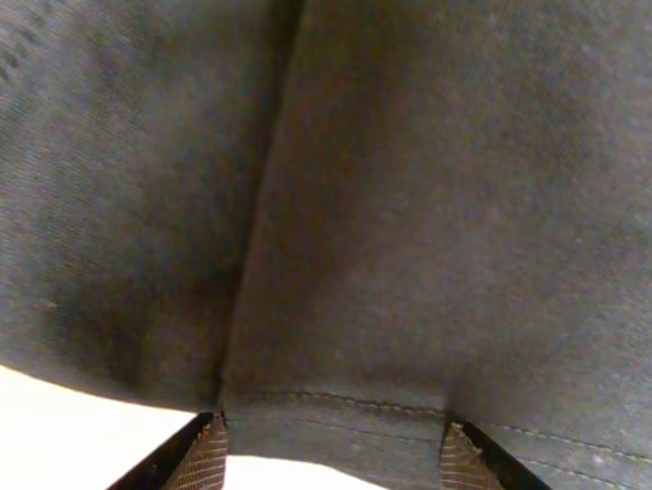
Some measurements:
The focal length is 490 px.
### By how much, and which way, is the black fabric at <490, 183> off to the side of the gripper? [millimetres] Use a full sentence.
With respect to the gripper tips, the lateral displacement of the black fabric at <490, 183> is 32 millimeters to the right.

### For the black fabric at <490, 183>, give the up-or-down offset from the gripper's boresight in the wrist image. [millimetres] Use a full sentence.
The vertical component of the black fabric at <490, 183>'s offset from the gripper axis, in the wrist image, is 44 millimeters up.

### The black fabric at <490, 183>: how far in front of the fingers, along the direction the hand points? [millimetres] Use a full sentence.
The black fabric at <490, 183> lies ahead of the gripper tips, along the gripper axis, by 26 millimeters.

